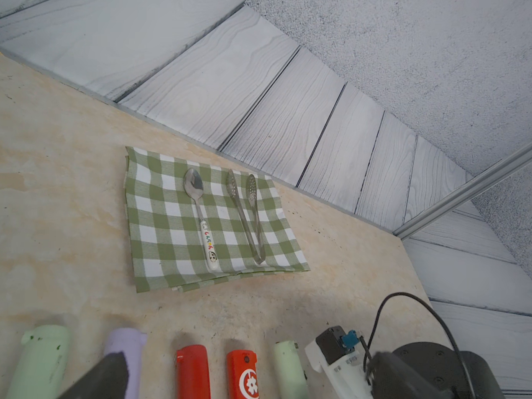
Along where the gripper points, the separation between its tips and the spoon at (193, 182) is 36.1 cm.
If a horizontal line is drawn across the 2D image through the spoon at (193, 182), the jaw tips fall below it.
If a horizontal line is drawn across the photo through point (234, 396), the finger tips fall above it.
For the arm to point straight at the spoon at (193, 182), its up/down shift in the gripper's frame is 6.8 cm down.
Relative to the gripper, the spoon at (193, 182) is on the left.
